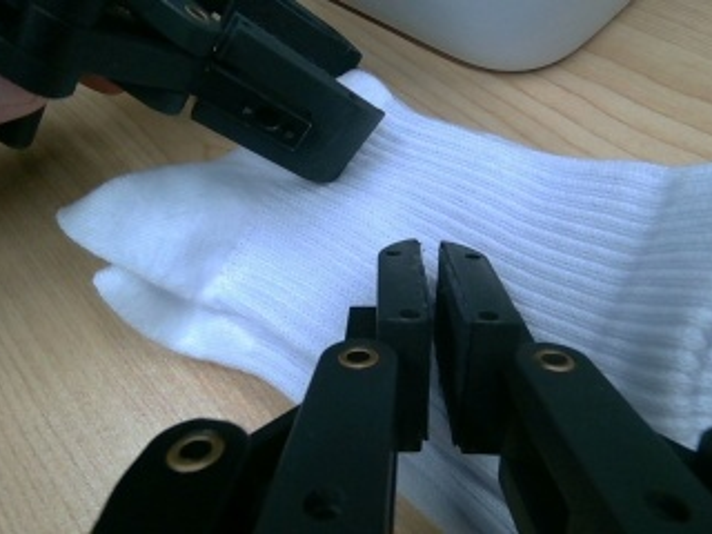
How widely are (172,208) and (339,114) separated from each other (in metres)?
0.047

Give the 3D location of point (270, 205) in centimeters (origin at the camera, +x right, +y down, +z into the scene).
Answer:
(-2.3, -1.6, 13.1)

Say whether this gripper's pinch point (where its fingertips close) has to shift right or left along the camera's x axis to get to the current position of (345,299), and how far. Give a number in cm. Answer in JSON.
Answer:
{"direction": "left", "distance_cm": 1.9}

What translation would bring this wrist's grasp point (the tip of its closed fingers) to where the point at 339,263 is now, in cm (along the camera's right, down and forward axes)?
(-2.0, -0.7, 0.6)

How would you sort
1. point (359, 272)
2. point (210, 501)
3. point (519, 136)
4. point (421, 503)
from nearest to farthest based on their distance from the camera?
1. point (210, 501)
2. point (421, 503)
3. point (359, 272)
4. point (519, 136)

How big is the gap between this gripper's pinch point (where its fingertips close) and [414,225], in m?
0.022

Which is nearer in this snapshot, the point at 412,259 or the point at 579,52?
the point at 412,259

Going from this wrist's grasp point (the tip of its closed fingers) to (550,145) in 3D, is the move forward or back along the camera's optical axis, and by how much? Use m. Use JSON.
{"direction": "forward", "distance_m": 0.029}

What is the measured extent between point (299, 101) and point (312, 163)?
1.9 centimetres

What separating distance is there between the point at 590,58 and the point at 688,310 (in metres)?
0.098

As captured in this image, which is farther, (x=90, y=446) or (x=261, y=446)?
(x=90, y=446)

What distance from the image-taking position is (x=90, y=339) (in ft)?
0.439

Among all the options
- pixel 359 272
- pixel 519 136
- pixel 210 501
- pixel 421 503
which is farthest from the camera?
pixel 519 136

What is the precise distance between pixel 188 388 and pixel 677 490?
106mm

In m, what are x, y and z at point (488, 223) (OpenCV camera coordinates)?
(0.034, -0.011, 0.121)

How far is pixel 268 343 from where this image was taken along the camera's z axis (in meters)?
0.107

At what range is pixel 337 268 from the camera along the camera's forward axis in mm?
116

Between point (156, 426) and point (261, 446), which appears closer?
point (261, 446)

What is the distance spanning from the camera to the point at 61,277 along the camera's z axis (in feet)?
0.478

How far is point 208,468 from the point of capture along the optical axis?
55mm

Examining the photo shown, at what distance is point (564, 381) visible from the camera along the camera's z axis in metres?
0.063

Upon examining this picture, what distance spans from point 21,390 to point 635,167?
0.566 feet

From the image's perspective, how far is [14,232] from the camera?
6.19 inches

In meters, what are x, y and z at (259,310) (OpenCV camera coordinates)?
(-0.021, 0.010, 0.109)

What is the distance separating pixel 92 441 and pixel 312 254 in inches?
2.72

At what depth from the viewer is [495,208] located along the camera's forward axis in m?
0.123

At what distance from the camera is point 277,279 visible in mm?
115
